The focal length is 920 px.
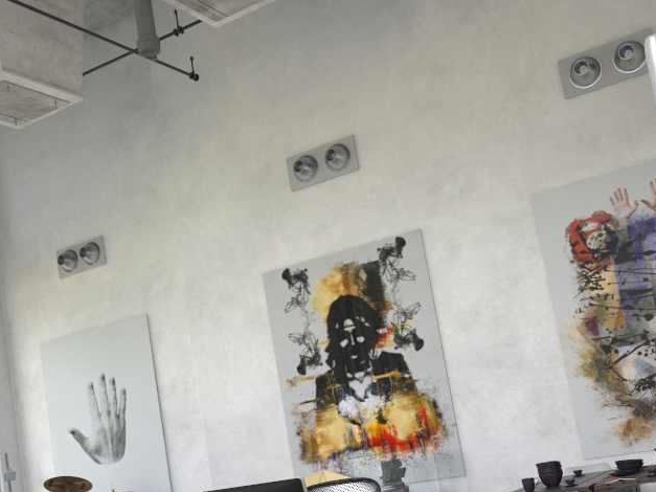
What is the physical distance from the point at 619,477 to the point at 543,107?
498cm

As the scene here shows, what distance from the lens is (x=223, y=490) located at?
17.0 feet

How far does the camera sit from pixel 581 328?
33.5 ft

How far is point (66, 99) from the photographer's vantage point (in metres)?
10.6

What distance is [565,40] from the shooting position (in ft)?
35.2

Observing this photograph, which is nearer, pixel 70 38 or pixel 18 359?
pixel 70 38

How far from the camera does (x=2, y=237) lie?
15.7 m

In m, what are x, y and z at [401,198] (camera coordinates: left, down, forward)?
(-0.90, -0.58, 11.51)

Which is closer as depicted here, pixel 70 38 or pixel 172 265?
pixel 70 38

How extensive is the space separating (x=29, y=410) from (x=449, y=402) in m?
7.65

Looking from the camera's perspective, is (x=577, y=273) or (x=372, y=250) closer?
(x=577, y=273)

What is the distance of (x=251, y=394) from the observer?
12.3m

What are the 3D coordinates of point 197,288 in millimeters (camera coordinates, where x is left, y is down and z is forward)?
(1850, 602, 12941)

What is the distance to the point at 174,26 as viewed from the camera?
44.7 ft

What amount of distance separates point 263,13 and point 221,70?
98 cm

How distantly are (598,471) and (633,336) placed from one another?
199cm

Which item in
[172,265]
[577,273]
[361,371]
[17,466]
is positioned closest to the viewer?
[577,273]

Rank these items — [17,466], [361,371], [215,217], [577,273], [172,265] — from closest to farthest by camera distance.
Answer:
[577,273] < [361,371] < [215,217] < [172,265] < [17,466]

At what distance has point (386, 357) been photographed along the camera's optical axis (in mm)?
11346

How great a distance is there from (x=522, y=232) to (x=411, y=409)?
249 cm

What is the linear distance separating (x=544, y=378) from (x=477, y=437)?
3.46ft

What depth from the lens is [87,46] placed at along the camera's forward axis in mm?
15109

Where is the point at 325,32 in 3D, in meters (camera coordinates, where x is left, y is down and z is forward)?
(0.03, -2.77, 12.33)
